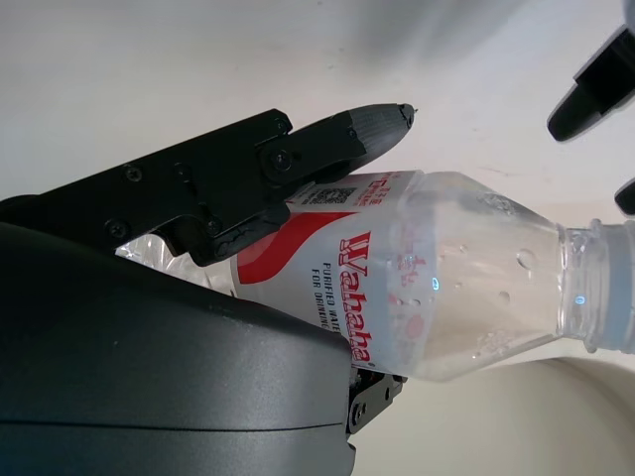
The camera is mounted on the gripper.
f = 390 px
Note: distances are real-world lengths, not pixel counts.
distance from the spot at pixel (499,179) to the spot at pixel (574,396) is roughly 58.9 cm
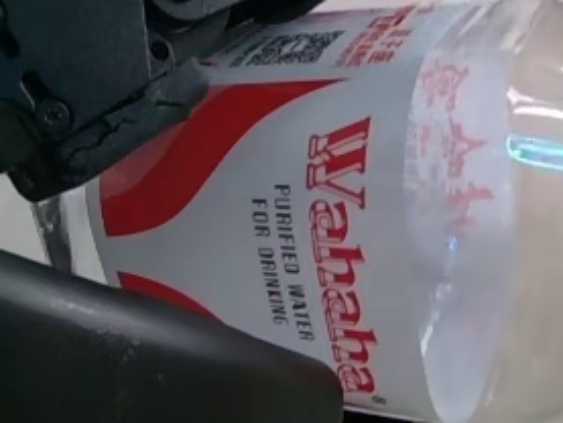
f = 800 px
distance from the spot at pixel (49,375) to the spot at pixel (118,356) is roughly 0.6 cm
